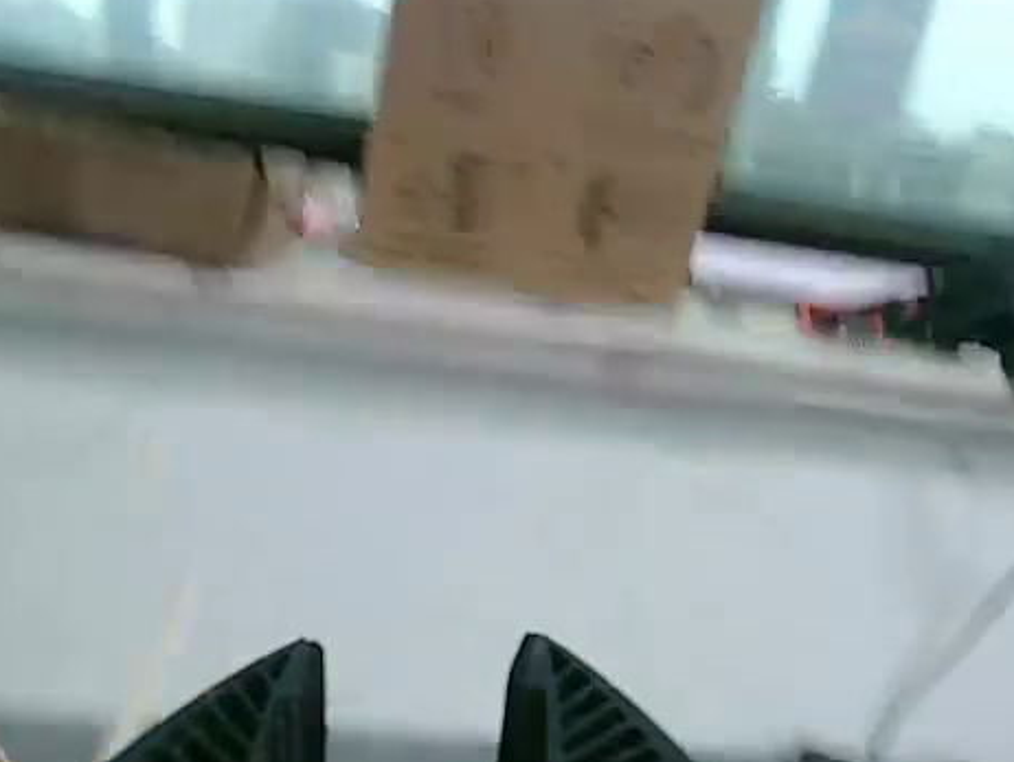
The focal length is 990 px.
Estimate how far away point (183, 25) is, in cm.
69.8
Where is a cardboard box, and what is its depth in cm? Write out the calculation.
Pixel: (571, 117)
Opposite edges: (383, 74), (725, 141)
Apparent size = sqrt((725 - 383)^2 + (141 - 74)^2) = 349 px
Physical size ≈ 16.7 cm
Depth = focal length * physical size / apparent size = 990 * 16.7 / 349 = 47.4 cm
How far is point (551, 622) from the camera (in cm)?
56.1
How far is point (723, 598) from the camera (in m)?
0.568
